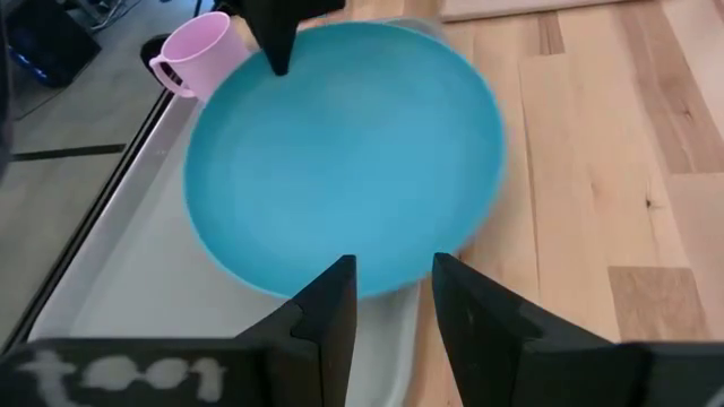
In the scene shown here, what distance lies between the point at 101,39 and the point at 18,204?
1.764 meters

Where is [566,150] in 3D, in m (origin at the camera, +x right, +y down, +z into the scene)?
(0.166, -0.047, 0.301)

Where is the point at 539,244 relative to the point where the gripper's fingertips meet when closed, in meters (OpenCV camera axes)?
(0.117, 0.008, 0.156)

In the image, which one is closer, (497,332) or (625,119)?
(497,332)

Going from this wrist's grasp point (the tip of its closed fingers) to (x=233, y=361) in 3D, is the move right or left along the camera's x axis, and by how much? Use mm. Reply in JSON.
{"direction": "left", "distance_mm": 23}

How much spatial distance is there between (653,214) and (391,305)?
0.195 metres

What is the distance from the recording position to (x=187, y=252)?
35.5 cm

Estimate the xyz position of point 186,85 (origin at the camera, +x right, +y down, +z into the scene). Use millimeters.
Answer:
(-226, -154, 460)

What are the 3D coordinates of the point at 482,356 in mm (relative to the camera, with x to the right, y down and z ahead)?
(24, 30, 74)

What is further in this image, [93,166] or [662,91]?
[93,166]

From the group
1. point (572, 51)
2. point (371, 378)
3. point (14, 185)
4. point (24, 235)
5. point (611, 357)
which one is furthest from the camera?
point (14, 185)

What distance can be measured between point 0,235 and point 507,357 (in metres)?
2.767

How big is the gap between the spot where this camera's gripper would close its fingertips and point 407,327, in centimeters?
16.4

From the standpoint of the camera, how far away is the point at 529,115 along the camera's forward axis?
0.330 metres

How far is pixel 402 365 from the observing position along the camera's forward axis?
9.70 inches

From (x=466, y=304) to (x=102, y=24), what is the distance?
4.267 m

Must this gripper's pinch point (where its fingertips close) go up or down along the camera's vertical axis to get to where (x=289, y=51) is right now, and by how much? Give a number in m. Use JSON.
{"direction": "up", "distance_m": 0.148}

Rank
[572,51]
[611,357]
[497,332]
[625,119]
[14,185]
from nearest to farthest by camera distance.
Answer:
[611,357]
[497,332]
[625,119]
[572,51]
[14,185]

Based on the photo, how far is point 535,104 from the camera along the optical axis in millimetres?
335

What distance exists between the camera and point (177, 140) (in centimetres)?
45.4

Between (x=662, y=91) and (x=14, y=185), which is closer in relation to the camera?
(x=662, y=91)

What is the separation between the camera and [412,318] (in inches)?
10.29

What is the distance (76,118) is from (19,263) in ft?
3.652

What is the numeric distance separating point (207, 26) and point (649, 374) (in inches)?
19.58

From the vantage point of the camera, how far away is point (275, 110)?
31.9cm

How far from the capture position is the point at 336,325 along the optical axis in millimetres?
68

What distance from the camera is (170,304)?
0.327 metres
